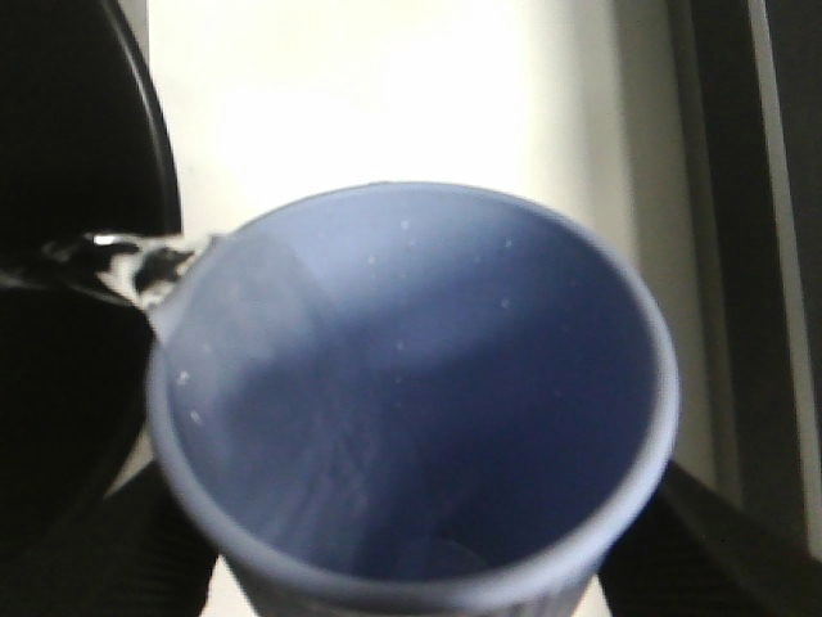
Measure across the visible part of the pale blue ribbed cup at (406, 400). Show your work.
Real span ≈ 7.4 cm
Edge pixels: (148, 400), (677, 400)
Span in pixels = 677 − 148 = 529 px
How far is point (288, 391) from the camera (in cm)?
12.4
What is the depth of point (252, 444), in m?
0.12
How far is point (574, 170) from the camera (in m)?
0.32
